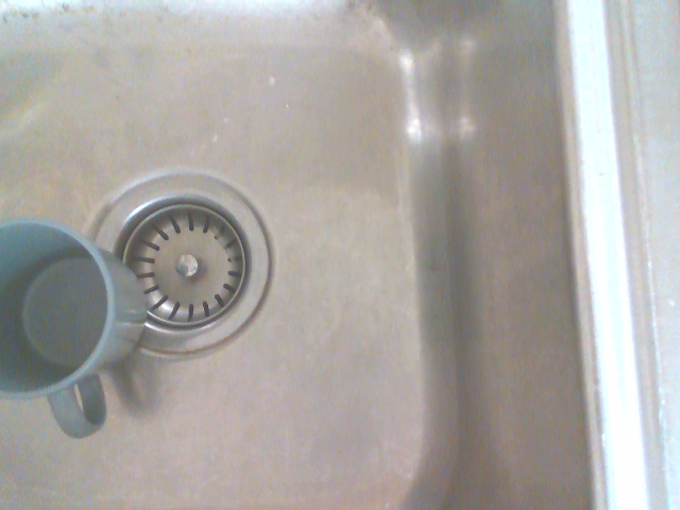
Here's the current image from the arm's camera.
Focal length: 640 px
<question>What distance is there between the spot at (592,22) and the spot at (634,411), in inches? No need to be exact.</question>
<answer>5 inches</answer>
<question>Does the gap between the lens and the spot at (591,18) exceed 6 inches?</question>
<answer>yes</answer>
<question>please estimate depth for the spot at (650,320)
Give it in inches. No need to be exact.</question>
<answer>8 inches</answer>
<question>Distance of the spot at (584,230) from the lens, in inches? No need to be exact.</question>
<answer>8 inches</answer>
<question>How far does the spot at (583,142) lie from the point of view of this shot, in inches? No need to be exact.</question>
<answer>8 inches</answer>
